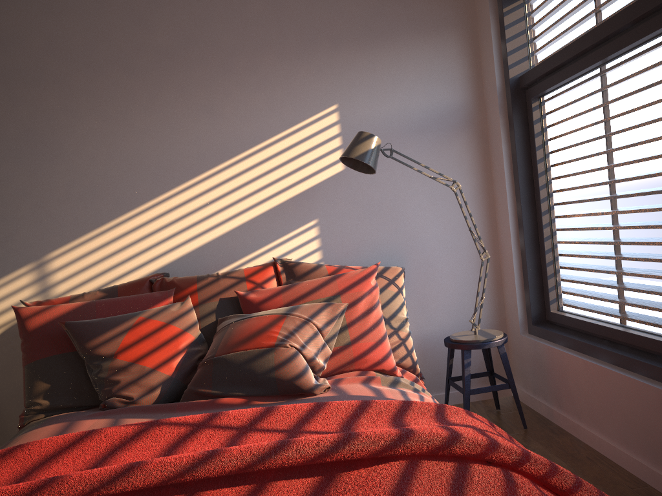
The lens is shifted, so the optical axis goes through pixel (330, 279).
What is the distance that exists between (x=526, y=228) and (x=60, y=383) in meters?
2.51

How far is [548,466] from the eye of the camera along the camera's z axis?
1453 mm

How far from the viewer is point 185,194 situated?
10.7 feet

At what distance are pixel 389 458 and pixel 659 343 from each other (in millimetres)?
1463

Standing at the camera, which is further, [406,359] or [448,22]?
[448,22]

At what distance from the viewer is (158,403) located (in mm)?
2410

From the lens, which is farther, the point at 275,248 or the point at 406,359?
the point at 275,248

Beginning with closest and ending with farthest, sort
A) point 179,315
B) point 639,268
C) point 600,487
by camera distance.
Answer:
1. point 600,487
2. point 639,268
3. point 179,315

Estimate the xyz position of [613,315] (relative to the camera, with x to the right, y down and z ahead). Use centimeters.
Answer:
(132, 17, 268)

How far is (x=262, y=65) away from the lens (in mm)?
3250

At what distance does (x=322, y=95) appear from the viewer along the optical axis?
3.30 meters

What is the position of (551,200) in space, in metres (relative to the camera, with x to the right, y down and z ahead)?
(1.20, -0.43, 3.11)

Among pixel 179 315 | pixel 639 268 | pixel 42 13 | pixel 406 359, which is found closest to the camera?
pixel 639 268

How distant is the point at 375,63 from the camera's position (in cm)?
332

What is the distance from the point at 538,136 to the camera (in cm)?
312

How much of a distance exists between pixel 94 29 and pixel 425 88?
1.89 m

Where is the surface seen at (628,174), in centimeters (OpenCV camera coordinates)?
(126, -45, 243)

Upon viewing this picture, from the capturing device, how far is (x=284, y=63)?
128 inches

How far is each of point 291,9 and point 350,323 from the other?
186 cm

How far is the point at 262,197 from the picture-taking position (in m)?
3.30

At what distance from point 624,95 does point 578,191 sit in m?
0.56

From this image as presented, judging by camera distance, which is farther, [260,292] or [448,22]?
[448,22]

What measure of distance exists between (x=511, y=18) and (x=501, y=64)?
0.24 meters
